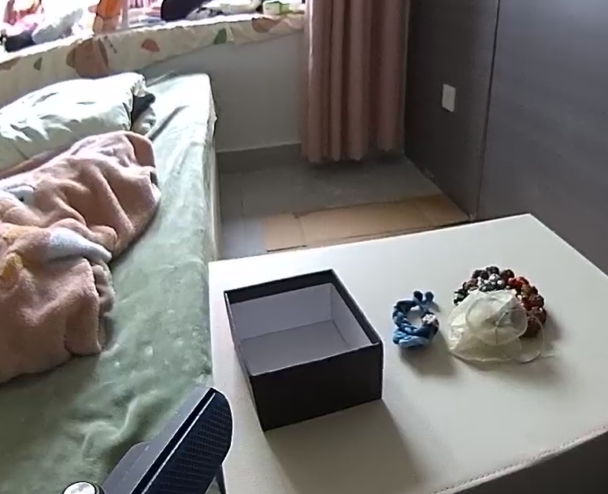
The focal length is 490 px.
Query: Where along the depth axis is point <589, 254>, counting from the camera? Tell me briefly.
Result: Along the camera's viewing axis, point <589, 254> is 38.3 inches out.
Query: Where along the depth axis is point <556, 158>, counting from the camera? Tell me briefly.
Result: Along the camera's viewing axis, point <556, 158> is 41.5 inches out.
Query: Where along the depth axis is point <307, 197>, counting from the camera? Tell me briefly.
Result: Along the camera's viewing axis, point <307, 197> is 71.4 inches out.
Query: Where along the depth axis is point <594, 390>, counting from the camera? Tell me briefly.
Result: Along the camera's viewing axis, point <594, 390> is 13.6 inches out.
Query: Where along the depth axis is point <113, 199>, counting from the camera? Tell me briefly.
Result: Along the camera's viewing axis, point <113, 199> is 25.8 inches out.
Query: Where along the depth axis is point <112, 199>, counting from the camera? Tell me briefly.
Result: Along the camera's viewing axis, point <112, 199> is 25.7 inches out.
